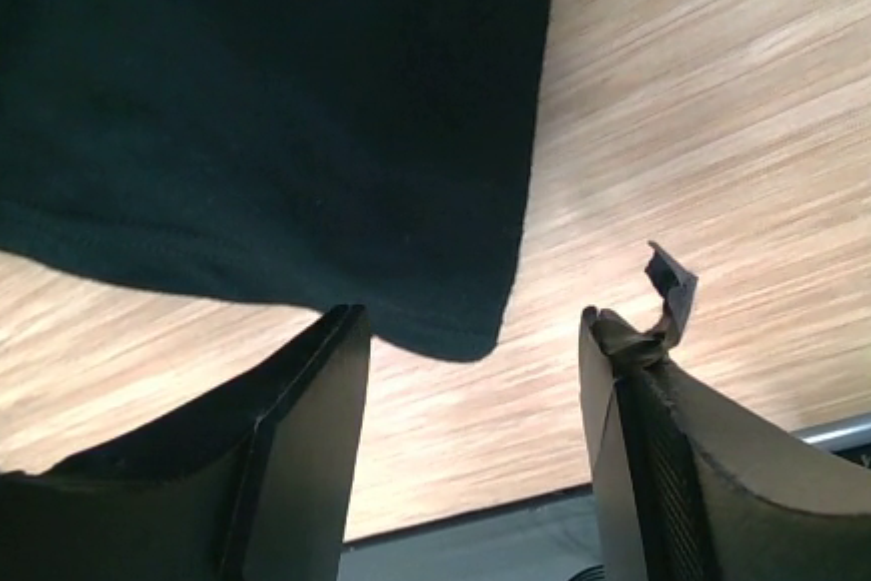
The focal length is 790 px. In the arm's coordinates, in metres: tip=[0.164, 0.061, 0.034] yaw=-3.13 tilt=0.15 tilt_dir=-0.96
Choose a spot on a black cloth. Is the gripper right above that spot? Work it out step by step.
Black cloth: pixel (195, 19)
Spot straight below the gripper: (482, 236)
Gap right in the image ~ -0.050 m
Gap up in the image ~ 0.050 m
Image right, in the arm's axes = (cos(yaw), sin(yaw)) = (cos(-3.13), sin(-3.13)) = (-1.000, -0.012)
Image up, in the arm's axes = (-sin(yaw), cos(yaw)) = (0.012, -1.000)
Move = gap right * image right + gap up * image up = -0.050 * (-1.000, -0.012) + 0.050 * (0.012, -1.000) = (0.051, -0.049) m
Goal = tip + move = (0.164, 0.061) + (0.051, -0.049) = (0.215, 0.012) m
Distance to move = sqrt(0.051**2 + (-0.049)**2) = 0.071 m
Lined up (within 0.02 m)? 0.071 >= 0.02, so no
